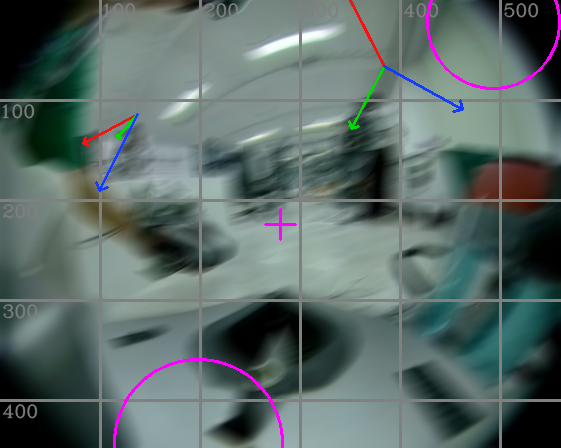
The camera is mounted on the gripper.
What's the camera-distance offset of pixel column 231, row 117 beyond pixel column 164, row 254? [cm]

315.6 cm

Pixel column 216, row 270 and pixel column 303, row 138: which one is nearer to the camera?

pixel column 216, row 270

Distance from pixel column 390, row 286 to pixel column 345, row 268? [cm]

21.9 cm

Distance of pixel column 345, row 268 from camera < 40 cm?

nope

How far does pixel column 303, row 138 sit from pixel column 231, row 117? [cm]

280.0 cm

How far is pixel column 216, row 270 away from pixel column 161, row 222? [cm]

61.7 cm

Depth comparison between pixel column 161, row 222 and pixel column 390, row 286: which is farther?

pixel column 390, row 286

